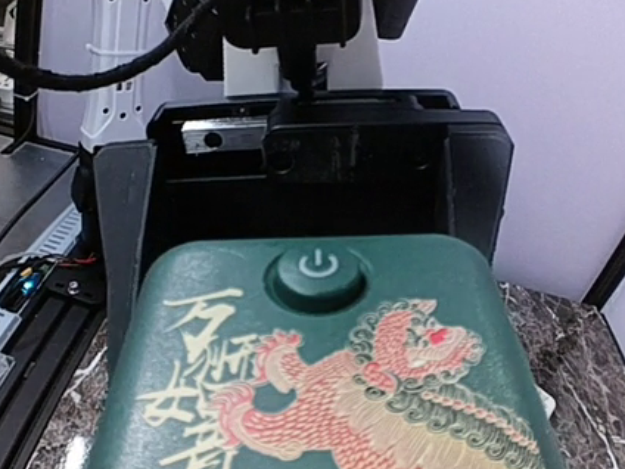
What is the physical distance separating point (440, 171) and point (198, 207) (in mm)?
72

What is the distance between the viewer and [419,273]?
0.070 meters

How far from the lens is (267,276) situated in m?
0.070

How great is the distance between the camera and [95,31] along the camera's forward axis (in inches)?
16.84

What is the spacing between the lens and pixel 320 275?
0.067 m

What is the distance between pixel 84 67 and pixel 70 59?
28 mm

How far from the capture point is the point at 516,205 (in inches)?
29.38

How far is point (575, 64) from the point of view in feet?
2.032

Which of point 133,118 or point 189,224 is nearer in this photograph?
point 189,224

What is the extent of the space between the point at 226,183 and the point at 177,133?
0.078ft

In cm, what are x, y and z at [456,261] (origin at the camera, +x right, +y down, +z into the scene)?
(2.1, 0.4, 7.1)

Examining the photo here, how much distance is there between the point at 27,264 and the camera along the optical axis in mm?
515

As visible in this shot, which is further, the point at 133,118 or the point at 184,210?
the point at 133,118

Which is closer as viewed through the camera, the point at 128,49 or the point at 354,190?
the point at 354,190

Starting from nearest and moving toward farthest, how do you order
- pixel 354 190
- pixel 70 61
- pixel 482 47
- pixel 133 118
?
pixel 354 190 < pixel 133 118 < pixel 482 47 < pixel 70 61

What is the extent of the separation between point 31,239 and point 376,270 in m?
0.599

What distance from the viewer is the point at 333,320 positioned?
63mm

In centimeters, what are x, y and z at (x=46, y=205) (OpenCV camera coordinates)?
(-35.6, -3.9, 61.2)

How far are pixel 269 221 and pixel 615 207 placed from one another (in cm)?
77.0

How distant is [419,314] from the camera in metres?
0.064

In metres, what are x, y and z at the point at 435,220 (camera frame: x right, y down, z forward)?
(0.036, -0.004, 0.144)

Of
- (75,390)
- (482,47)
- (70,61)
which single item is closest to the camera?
(75,390)

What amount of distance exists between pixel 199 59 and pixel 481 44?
1.649 feet
